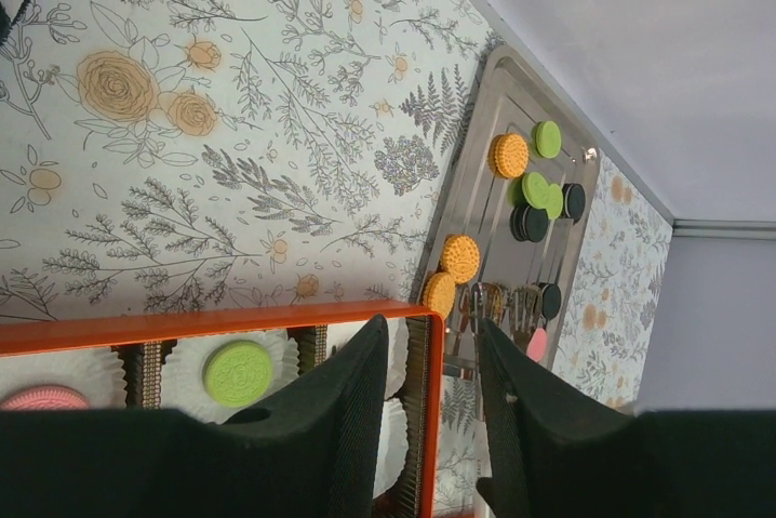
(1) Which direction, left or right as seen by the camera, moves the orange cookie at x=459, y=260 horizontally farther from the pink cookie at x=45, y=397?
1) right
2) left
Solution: 1
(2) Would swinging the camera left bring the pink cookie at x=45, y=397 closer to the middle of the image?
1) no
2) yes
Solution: 2
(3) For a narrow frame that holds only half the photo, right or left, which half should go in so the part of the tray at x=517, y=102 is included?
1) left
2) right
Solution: 2
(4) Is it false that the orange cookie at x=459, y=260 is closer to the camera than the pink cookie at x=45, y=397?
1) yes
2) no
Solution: 1
